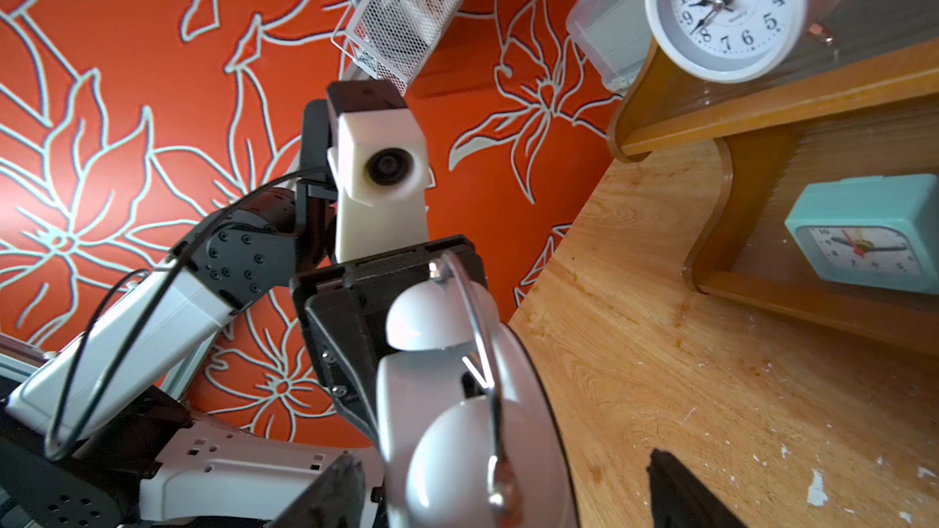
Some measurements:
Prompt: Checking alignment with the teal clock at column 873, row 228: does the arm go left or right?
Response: right

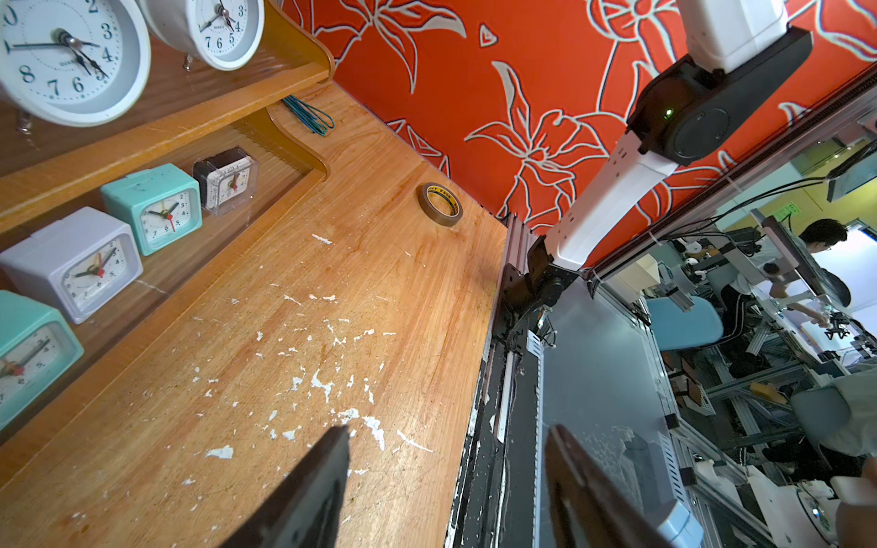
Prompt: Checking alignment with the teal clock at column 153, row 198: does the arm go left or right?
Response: left

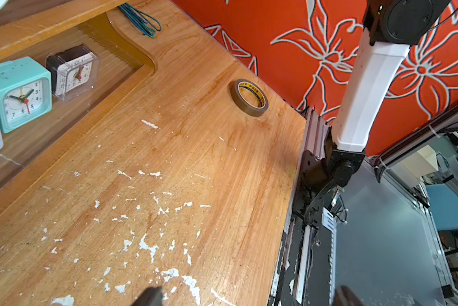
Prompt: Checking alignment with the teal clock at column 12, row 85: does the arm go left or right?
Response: left

